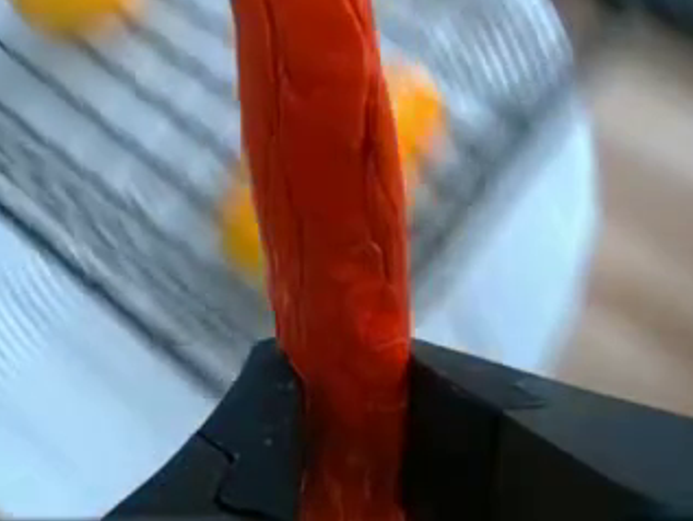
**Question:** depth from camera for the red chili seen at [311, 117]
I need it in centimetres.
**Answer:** 8.4

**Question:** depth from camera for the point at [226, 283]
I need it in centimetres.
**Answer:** 32.5

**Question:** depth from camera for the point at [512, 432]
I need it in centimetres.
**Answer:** 6.7

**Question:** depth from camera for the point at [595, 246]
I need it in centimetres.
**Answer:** 33.0

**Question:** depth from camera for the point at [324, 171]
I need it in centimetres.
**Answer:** 8.5

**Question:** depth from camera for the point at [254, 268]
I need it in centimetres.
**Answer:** 32.4

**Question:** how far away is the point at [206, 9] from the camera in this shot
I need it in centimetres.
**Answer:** 36.4

